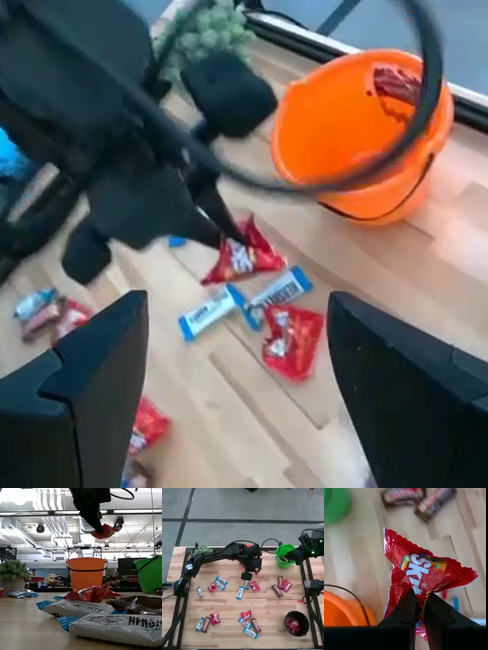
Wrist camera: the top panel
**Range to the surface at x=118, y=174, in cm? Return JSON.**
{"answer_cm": 23.5}

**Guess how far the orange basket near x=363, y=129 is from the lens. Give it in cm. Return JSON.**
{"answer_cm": 52.5}

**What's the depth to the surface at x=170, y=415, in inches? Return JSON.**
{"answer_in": 21.2}

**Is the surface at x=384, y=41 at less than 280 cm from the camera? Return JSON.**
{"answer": true}

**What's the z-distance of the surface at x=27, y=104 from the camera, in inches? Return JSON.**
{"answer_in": 7.0}

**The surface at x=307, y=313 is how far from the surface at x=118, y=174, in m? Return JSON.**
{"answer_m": 0.326}

